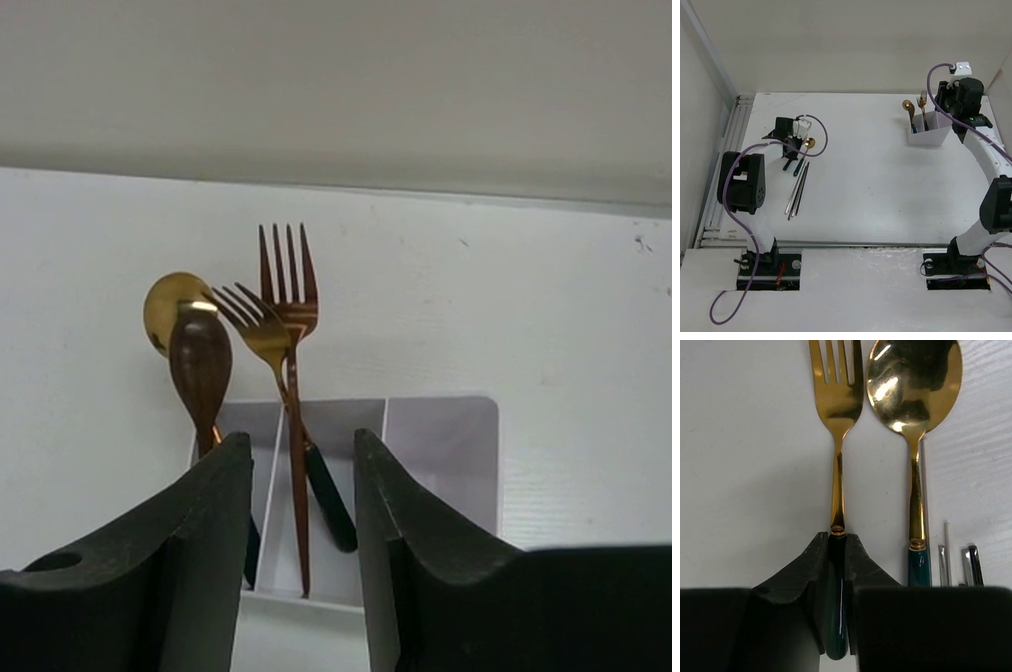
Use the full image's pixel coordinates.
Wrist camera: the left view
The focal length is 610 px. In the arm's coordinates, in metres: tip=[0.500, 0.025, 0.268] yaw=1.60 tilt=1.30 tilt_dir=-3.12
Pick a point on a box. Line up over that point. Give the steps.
Box: pixel (444, 455)
Going straight down, the gripper lands at: (315, 559)
Error right in the image ≈ 0.074 m
Error up in the image ≈ 0.051 m
Image right, in the arm's axes = (cos(yaw), sin(yaw)) = (cos(1.60), sin(1.60)) = (-0.029, 1.000)
Image up, in the arm's axes = (-sin(yaw), cos(yaw)) = (-1.000, -0.029)
Move = error right × image right + error up × image up = 0.074 × (-0.029, 1.000) + 0.051 × (-1.000, -0.029) = (-0.053, 0.073) m
New position = tip + move = (0.500, 0.025) + (-0.053, 0.073) = (0.447, 0.098) m
Length of the move = √((-0.053)² + 0.073²) = 0.090 m
Lined up before moving (within 0.02 m)? 0.090 ≥ 0.02, so no
